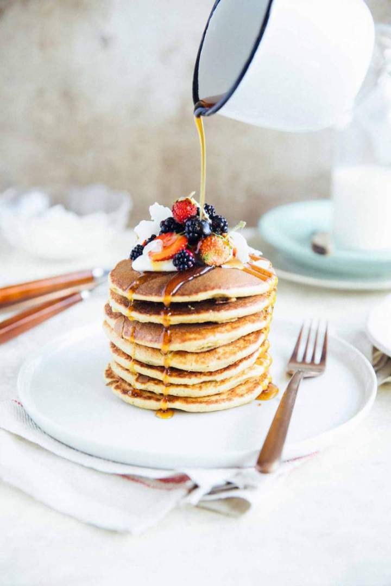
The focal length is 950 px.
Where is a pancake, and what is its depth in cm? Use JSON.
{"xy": [188, 284], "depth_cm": 62.8}
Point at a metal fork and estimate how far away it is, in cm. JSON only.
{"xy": [290, 396], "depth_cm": 61.9}
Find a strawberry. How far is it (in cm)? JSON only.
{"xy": [169, 246], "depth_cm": 65.2}
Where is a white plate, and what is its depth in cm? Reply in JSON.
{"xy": [188, 437], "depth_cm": 59.9}
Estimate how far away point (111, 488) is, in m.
0.56
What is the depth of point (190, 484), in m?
0.56
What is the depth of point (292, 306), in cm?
86.1
